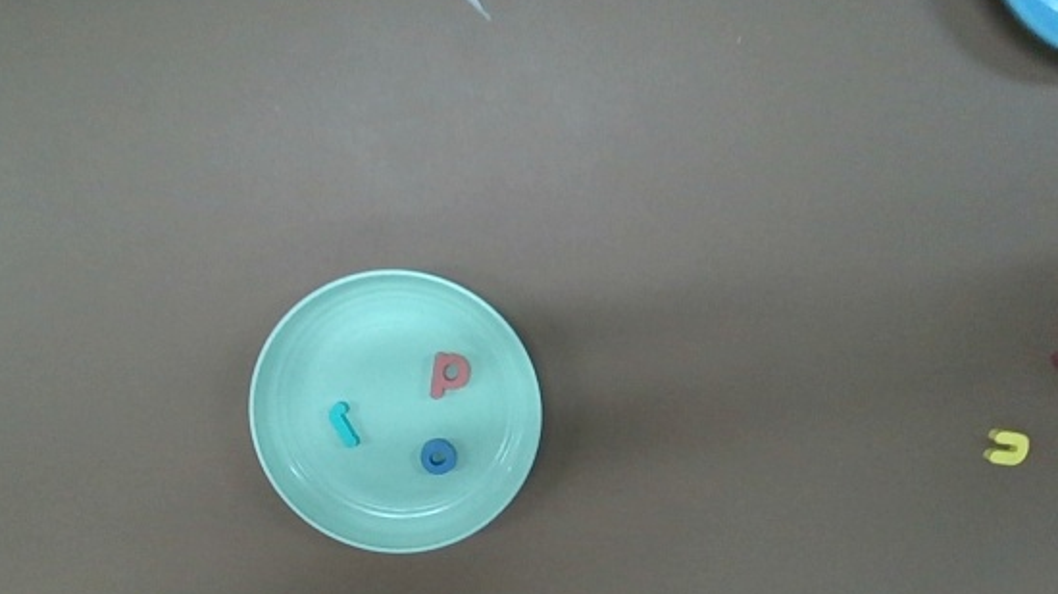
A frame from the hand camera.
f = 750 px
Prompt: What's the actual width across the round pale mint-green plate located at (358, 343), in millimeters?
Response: 197 millimeters

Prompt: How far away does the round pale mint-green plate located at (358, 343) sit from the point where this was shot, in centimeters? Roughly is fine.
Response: Close to 51 centimeters.

